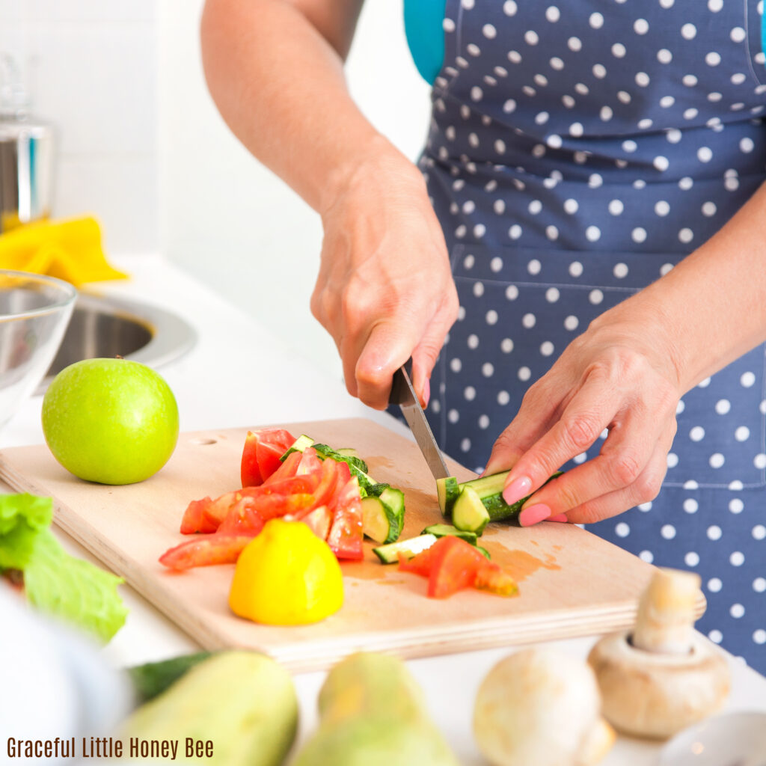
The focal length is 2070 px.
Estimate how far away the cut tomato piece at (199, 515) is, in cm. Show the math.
Endpoints: (180, 524), (218, 524)
Actual size ≈ 2.0 cm
Size in the image = 218 − 180 = 38 px
Depth = focal length × actual size / size in the image = 2070 × 2.0 / 38 = 108.9 cm
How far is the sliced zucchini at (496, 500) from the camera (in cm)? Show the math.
Endpoints: (457, 498), (528, 498)
Actual size ≈ 4.1 cm
Size in the image = 528 − 457 = 71 px
Depth = focal length × actual size / size in the image = 2070 × 4.1 / 71 = 119.5 cm
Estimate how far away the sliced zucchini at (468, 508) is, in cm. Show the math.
Endpoints: (476, 491), (455, 527)
Actual size ≈ 2.3 cm
Size in the image = √((476 − 455)² + (527 − 491)²) = 42 px
Depth = focal length × actual size / size in the image = 2070 × 2.3 / 42 = 113.4 cm
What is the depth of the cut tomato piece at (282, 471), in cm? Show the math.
Endpoints: (298, 451), (267, 485)
Actual size ≈ 2.6 cm
Size in the image = √((298 − 267)² + (485 − 451)²) = 46 px
Depth = focal length × actual size / size in the image = 2070 × 2.6 / 46 = 117.0 cm
